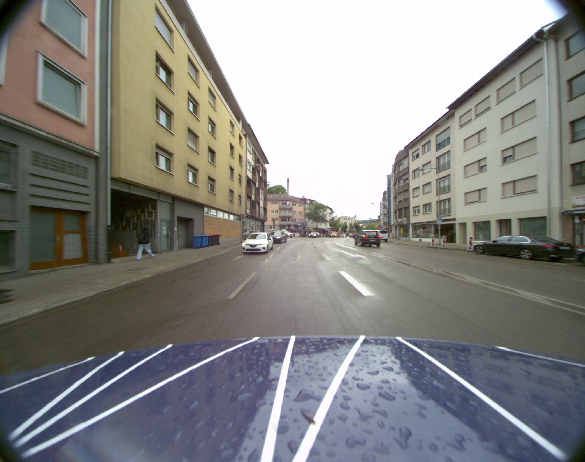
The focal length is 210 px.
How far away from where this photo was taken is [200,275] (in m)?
8.14

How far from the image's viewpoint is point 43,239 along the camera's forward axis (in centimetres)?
746

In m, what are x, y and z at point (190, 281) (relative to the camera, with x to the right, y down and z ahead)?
(-3.58, 1.68, 7.13)

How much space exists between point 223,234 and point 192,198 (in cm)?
761

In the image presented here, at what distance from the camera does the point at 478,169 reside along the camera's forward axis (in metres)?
21.0

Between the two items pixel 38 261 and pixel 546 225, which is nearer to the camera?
pixel 38 261

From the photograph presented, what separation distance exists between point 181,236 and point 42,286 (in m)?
10.3

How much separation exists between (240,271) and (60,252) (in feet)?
22.6

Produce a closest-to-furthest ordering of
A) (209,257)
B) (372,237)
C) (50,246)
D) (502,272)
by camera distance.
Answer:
1. (50,246)
2. (502,272)
3. (209,257)
4. (372,237)

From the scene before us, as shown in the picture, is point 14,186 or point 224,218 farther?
point 224,218

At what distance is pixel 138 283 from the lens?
686cm

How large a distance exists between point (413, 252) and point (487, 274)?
9.24 m

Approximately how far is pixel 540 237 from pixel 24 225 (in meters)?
29.4

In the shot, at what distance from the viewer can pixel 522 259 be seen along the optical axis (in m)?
12.0

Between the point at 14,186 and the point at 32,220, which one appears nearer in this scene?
the point at 14,186

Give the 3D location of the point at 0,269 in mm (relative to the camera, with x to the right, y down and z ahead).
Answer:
(-8977, 1102, 6284)

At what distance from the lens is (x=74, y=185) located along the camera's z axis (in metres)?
8.23

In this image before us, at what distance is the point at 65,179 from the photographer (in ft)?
26.0

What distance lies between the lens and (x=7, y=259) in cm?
644

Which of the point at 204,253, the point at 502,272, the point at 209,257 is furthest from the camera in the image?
the point at 204,253

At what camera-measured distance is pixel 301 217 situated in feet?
250

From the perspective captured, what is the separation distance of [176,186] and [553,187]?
87.5 feet

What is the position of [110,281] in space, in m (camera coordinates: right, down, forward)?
(-6.26, 1.66, 7.02)
